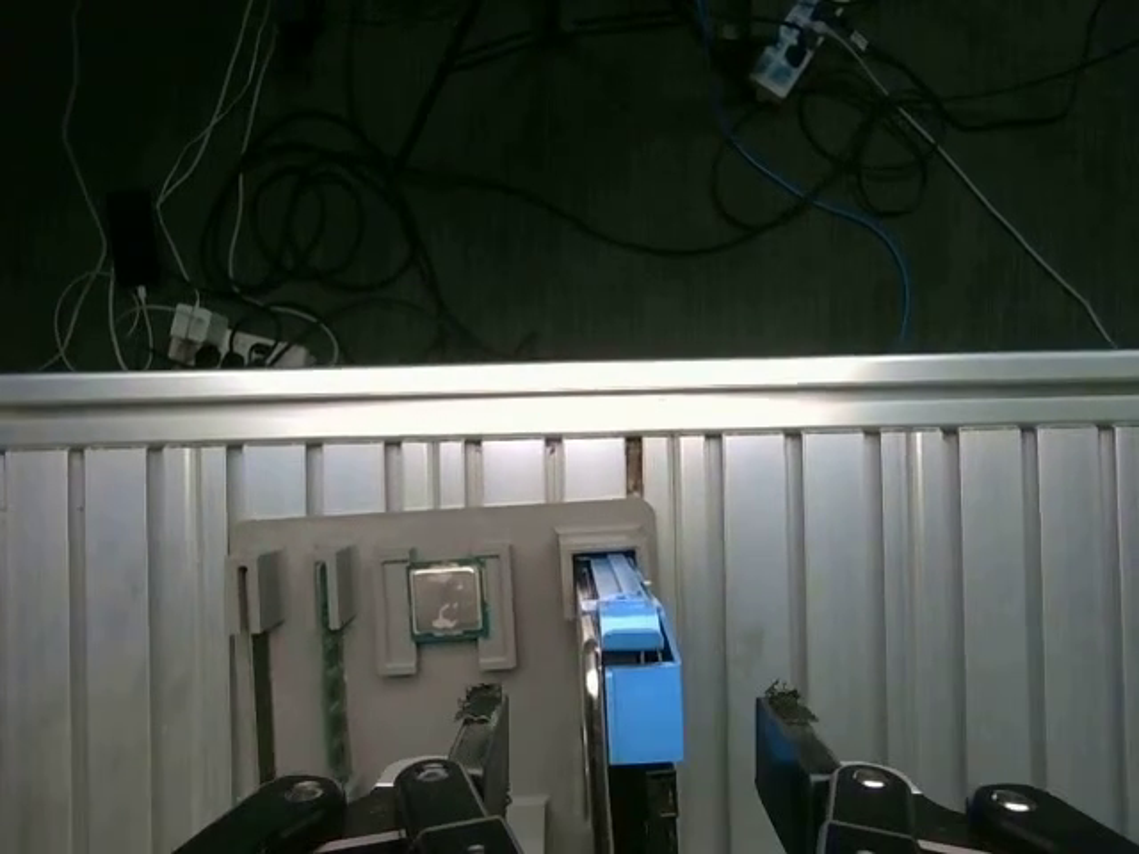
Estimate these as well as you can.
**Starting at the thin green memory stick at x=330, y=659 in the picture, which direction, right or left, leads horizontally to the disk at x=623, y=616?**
right

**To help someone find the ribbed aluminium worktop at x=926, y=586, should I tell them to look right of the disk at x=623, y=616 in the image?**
yes

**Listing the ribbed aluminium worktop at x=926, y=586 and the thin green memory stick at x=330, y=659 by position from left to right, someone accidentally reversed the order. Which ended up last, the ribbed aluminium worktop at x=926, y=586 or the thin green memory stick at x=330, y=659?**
the thin green memory stick

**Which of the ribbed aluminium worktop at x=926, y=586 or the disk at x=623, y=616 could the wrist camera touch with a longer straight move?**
the ribbed aluminium worktop

